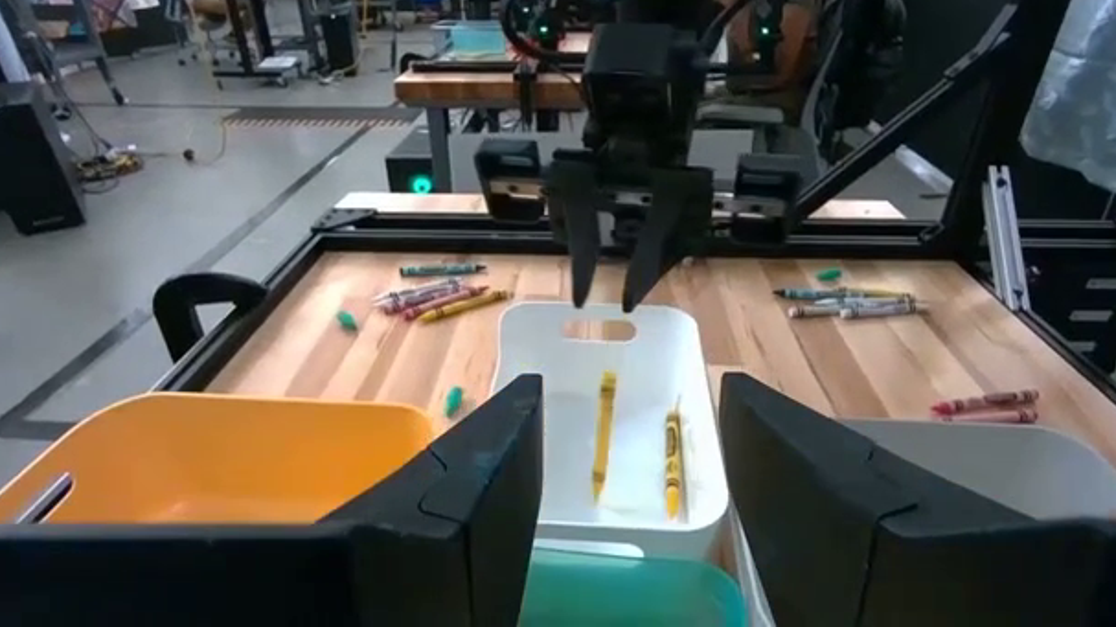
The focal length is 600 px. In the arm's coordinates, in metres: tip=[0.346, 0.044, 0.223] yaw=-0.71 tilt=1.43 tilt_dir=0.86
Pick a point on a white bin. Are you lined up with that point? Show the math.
White bin: at (655, 361)
Where the gripper would land, going straight down: below the image
Offset right in the image ≈ 0.042 m
Offset up in the image ≈ 0.287 m
Image right, in the arm's axes = (cos(yaw), sin(yaw)) = (cos(-0.71), sin(-0.71)) = (0.758, -0.652)
Image up, in the arm's axes = (-sin(yaw), cos(yaw)) = (0.652, 0.758)
Move = offset right × image right + offset up × image up = 0.042 × (0.758, -0.652) + 0.287 × (0.652, 0.758) = (0.219, 0.190) m
New position = tip + move = (0.346, 0.044) + (0.219, 0.190) = (0.565, 0.234) m
Distance to move = √(0.219² + 0.190²) = 0.290 m
Lined up (within 0.02 m)? 0.290 ≥ 0.02, so no
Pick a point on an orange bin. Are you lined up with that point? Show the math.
Orange bin: at (181, 458)
Where the gripper would land, going straight down: below the image
Offset right in the image ≈ -0.260 m
Offset up in the image ≈ 0.187 m
Image right, in the arm's axes = (cos(yaw), sin(yaw)) = (cos(-0.71), sin(-0.71)) = (0.758, -0.652)
Image up, in the arm's axes = (-sin(yaw), cos(yaw)) = (0.652, 0.758)
Move = offset right × image right + offset up × image up = -0.260 × (0.758, -0.652) + 0.187 × (0.652, 0.758) = (-0.075, 0.311) m
New position = tip + move = (0.346, 0.044) + (-0.075, 0.311) = (0.271, 0.355) m
Distance to move = √((-0.075)² + 0.311²) = 0.320 m
Lined up (within 0.02 m)? 0.320 ≥ 0.02, so no
